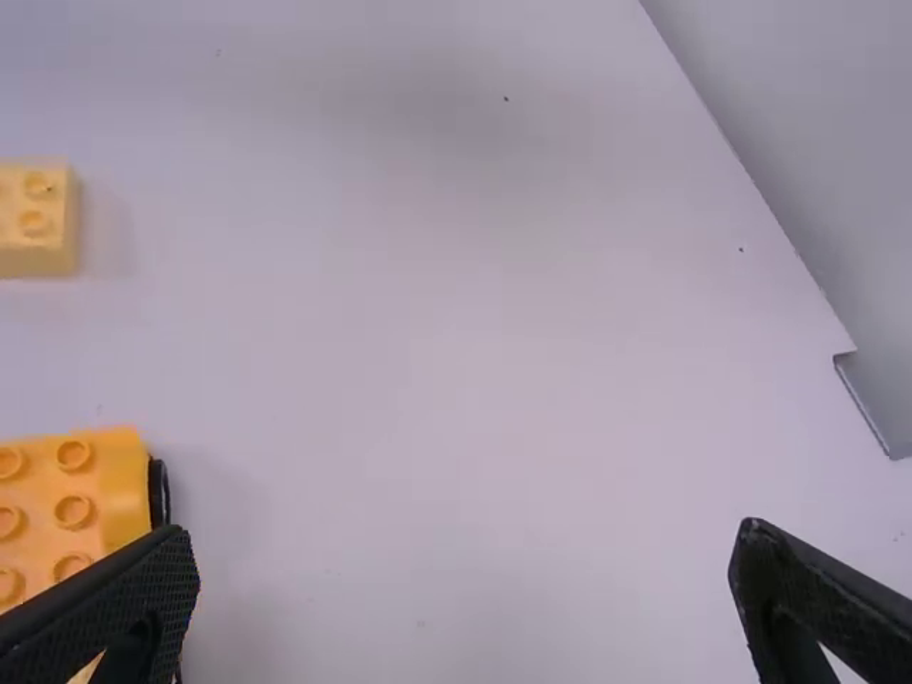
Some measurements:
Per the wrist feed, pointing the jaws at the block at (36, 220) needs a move up.
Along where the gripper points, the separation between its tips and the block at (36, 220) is 118 mm.
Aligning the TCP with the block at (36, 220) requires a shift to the left.
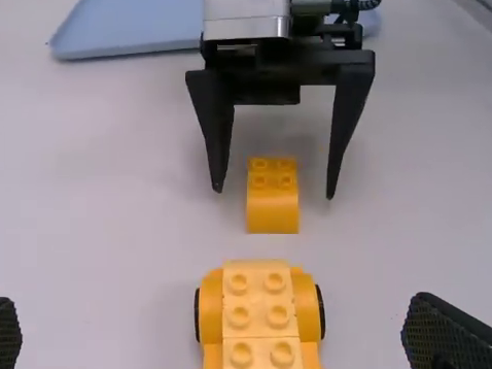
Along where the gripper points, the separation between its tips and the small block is 143 mm.
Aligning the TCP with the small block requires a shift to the right.
